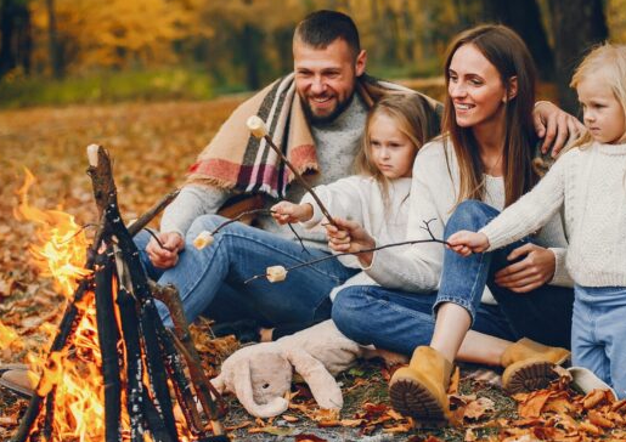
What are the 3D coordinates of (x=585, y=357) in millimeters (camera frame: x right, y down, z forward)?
(1136, 570, 3394)

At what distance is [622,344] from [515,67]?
126cm

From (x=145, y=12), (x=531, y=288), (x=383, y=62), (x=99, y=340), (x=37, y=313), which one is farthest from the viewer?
(x=383, y=62)

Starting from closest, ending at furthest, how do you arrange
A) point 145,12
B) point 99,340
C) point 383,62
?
point 99,340 < point 145,12 < point 383,62

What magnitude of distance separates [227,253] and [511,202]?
4.30 ft

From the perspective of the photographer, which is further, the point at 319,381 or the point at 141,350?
the point at 319,381

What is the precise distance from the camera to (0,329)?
3279 mm

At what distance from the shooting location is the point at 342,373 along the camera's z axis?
12.8ft

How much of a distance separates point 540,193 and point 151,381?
5.65 ft

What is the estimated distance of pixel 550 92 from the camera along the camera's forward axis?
10.3 m

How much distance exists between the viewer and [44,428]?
2912 millimetres

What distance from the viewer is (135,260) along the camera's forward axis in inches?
113

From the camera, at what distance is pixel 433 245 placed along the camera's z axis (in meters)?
3.85

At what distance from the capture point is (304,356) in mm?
3737

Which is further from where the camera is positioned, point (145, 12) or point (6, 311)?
point (145, 12)

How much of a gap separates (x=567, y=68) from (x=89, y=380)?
16.8 ft

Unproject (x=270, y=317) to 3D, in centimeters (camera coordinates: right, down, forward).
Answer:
(-22, 50, 426)

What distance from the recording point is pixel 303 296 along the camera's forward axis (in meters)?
4.13

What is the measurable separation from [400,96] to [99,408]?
6.75ft

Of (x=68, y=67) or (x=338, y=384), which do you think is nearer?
(x=338, y=384)

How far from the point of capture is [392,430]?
319 centimetres

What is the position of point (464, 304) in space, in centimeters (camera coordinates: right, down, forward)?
(62, 34, 335)

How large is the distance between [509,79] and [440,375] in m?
1.36
